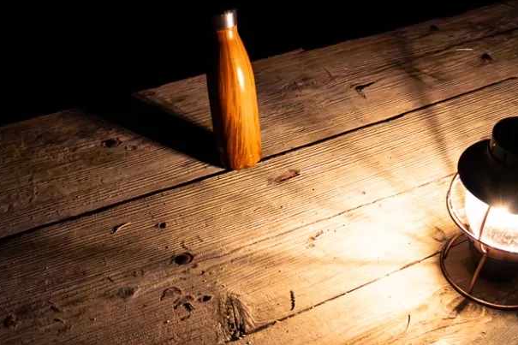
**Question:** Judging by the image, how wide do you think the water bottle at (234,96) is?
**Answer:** 6.3 cm

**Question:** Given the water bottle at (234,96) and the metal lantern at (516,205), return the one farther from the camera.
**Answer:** the water bottle

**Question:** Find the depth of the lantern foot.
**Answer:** 105.5 cm

